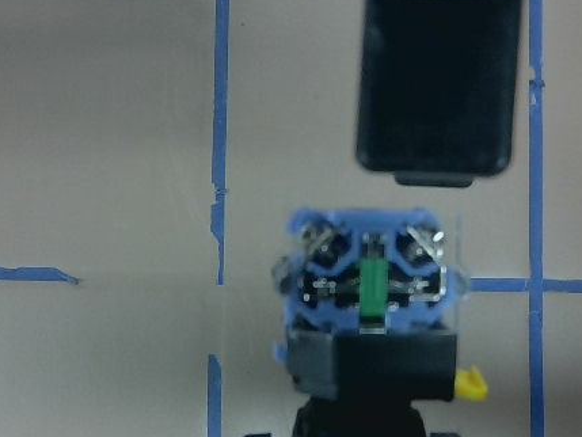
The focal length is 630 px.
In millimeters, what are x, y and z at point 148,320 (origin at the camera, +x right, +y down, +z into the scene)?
(-105, 76, 463)

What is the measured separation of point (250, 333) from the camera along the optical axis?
463 millimetres

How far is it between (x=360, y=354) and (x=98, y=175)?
39.3 cm

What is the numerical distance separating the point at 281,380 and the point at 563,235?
9.43 inches

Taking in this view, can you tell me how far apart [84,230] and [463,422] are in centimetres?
31.5

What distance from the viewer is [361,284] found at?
119 mm

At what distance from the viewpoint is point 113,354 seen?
0.461 m

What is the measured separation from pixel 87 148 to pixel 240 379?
0.206 metres

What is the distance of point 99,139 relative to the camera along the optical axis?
0.475 m

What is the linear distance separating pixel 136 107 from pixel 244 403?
0.235 metres

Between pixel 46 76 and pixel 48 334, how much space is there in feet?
0.631

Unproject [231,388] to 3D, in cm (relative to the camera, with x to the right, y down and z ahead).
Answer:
(-4.4, 12.6, 46.0)

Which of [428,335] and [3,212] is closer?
[428,335]

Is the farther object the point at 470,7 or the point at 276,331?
the point at 276,331

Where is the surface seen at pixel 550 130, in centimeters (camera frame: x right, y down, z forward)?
(19.8, -6.7, 47.9)

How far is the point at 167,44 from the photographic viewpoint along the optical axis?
1.579 feet

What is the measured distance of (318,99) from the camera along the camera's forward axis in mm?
479

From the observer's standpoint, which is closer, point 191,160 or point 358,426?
point 358,426

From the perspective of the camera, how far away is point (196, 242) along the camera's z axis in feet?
1.537

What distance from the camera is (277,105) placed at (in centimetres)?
47.8

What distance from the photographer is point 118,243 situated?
468mm
